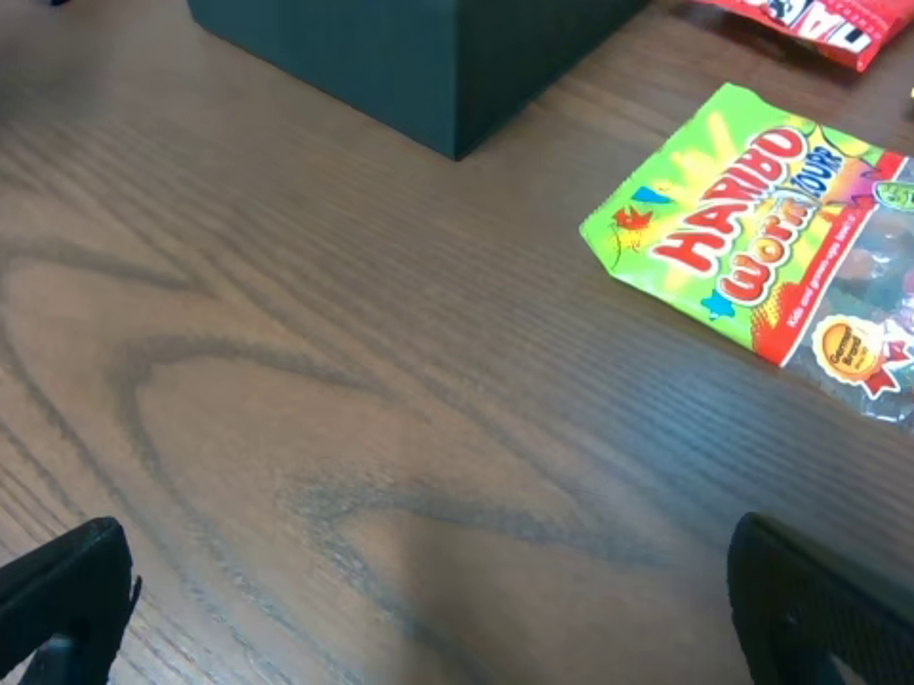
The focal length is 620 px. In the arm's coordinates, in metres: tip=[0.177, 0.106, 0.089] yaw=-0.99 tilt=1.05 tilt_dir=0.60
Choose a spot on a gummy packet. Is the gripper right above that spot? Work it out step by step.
Gummy packet: at (846, 257)
Where the gripper would land: (433, 665)
Error right in the picture ≈ 0.156 m
Error up in the picture ≈ 0.132 m
Picture right, in the arm's axes = (cos(yaw), sin(yaw)) = (cos(-0.99), sin(-0.99)) = (0.549, -0.836)
Picture up, in the arm's axes = (-sin(yaw), cos(yaw)) = (0.836, 0.549)
Move = error right × picture right + error up × picture up = 0.156 × (0.549, -0.836) + 0.132 × (0.836, 0.549) = (0.196, -0.058) m
New position = tip + move = (0.177, 0.106) + (0.196, -0.058) = (0.373, 0.048) m
Length of the move = √(0.196² + (-0.058)²) = 0.204 m
Lined up (within 0.02 m)? 0.204 ≥ 0.02, so no
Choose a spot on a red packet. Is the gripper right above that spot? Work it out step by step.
Red packet: at (846, 27)
Where the gripper would land: (433, 665)
Error right in the picture ≈ 0.216 m
Error up in the picture ≈ 0.287 m
Picture right, in the arm's axes = (cos(yaw), sin(yaw)) = (cos(-0.99), sin(-0.99)) = (0.549, -0.836)
Picture up, in the arm's axes = (-sin(yaw), cos(yaw)) = (0.836, 0.549)
Move = error right × picture right + error up × picture up = 0.216 × (0.549, -0.836) + 0.287 × (0.836, 0.549) = (0.359, -0.023) m
New position = tip + move = (0.177, 0.106) + (0.359, -0.023) = (0.536, 0.083) m
Length of the move = √(0.359² + (-0.023)²) = 0.360 m
Lined up (within 0.02 m)? 0.360 ≥ 0.02, so no
